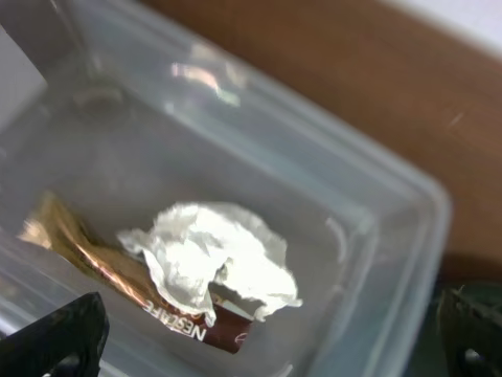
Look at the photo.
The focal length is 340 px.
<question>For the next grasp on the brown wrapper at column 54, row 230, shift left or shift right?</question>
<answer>left</answer>
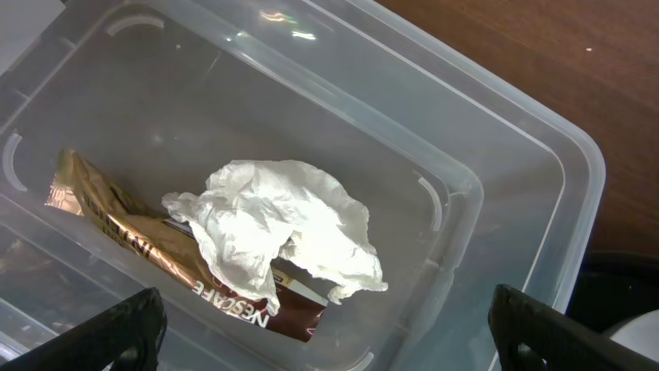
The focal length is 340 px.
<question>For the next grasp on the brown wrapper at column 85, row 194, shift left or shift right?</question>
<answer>left</answer>
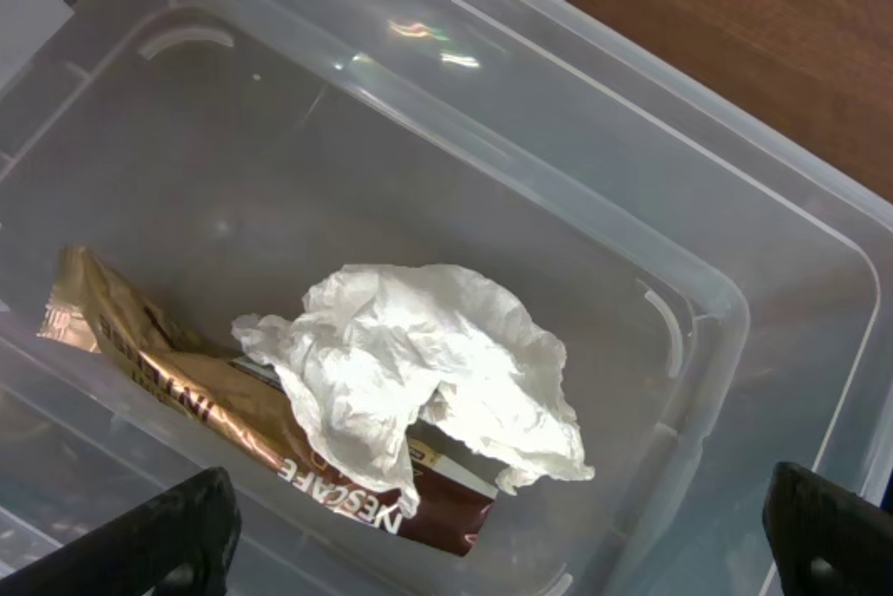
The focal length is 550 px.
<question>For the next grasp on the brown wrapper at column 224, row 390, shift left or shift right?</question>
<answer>left</answer>
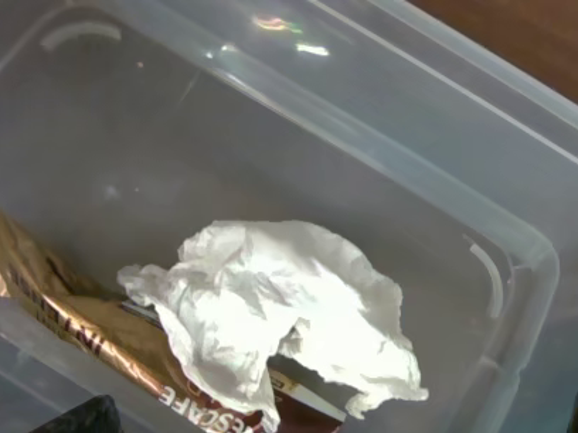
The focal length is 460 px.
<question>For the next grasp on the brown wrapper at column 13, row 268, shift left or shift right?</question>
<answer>left</answer>
